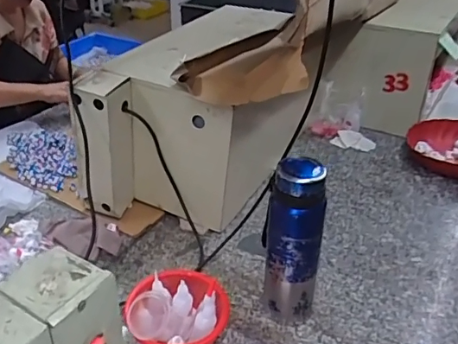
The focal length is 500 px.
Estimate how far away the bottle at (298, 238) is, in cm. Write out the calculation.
Edge pixels: (303, 157), (280, 320)
Real span ≈ 25.0 cm
Apparent span = √((303 − 280)² + (320 − 157)²) = 165 px
Depth = focal length × real span ÷ apparent span = 500 × 25.0 ÷ 165 = 75.8 cm
